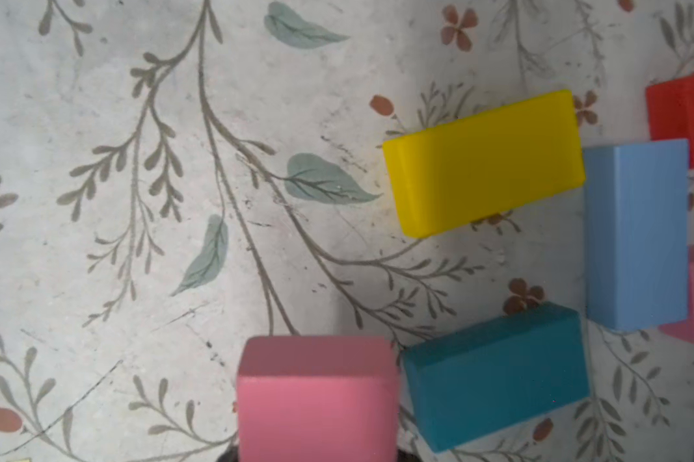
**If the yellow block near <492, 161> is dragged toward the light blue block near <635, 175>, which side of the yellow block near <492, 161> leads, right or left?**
right

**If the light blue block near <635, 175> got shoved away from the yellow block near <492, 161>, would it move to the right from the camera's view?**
yes

